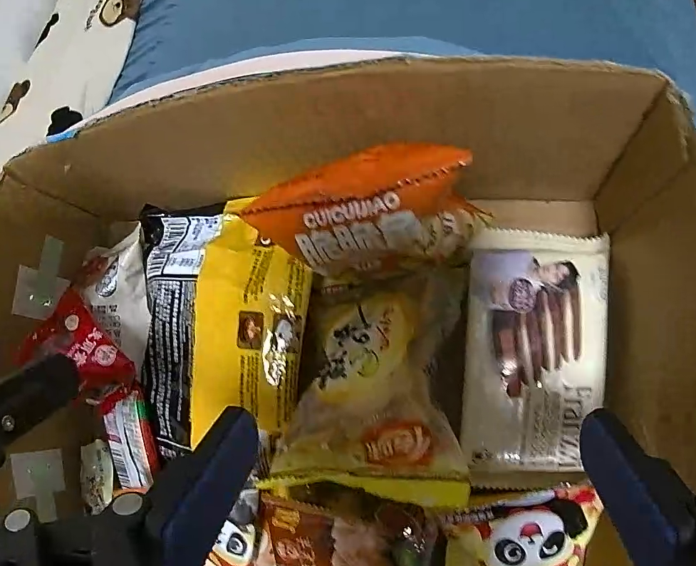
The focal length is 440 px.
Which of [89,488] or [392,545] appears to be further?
[89,488]

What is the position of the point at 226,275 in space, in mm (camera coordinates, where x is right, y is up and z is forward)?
(-59, 4, 207)

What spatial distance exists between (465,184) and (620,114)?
85mm

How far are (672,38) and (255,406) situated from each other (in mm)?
764

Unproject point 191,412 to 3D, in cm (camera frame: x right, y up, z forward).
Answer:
(-7.8, -6.2, 20.1)

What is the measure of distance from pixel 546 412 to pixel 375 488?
0.076m

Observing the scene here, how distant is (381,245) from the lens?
0.154 m

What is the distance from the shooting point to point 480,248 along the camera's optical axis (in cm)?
18.6

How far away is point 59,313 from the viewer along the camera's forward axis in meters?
0.202

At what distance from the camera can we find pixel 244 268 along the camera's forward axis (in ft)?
0.681

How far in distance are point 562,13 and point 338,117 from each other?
2.032 ft

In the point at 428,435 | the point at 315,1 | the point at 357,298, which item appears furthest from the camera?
the point at 315,1

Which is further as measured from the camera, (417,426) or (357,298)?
(357,298)

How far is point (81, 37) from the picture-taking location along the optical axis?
0.787 m

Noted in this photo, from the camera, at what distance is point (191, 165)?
0.199 m

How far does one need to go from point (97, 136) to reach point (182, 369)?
11.9 cm

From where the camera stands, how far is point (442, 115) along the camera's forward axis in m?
0.149

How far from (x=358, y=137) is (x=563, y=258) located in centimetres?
9.9

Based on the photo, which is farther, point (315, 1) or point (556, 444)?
point (315, 1)

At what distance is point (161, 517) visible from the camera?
70mm

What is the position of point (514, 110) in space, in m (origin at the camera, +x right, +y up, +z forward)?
(0.057, 0.061, 0.139)

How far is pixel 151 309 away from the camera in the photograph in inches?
8.50

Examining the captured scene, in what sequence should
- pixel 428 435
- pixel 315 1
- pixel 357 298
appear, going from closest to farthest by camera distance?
pixel 428 435
pixel 357 298
pixel 315 1
